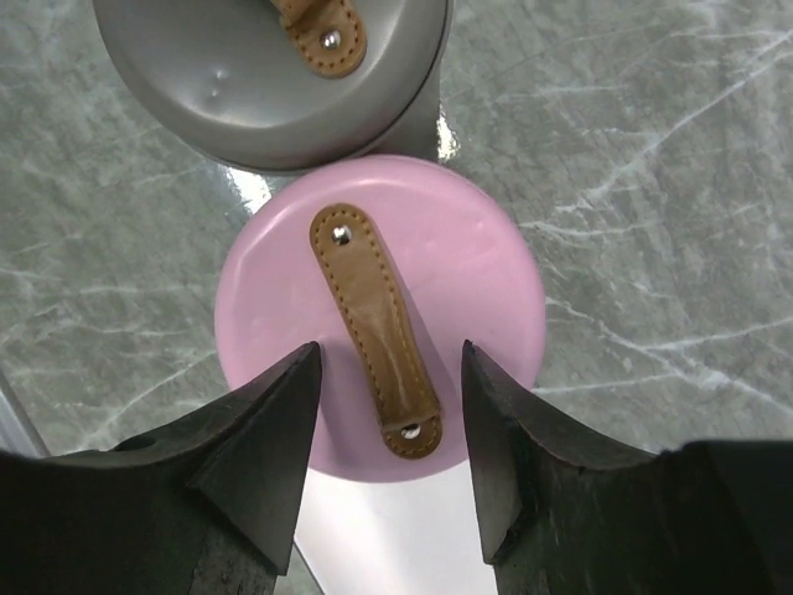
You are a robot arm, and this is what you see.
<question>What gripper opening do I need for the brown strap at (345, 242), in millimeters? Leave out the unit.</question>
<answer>17</answer>
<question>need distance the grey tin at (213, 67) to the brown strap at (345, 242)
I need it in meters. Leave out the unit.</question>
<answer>0.062</answer>
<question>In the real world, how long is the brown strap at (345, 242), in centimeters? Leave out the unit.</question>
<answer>8.1</answer>
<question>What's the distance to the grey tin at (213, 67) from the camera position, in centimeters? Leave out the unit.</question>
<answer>13.8</answer>
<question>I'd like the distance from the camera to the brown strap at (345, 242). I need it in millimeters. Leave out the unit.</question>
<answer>145</answer>
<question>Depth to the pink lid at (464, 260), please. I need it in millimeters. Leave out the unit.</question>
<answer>146</answer>
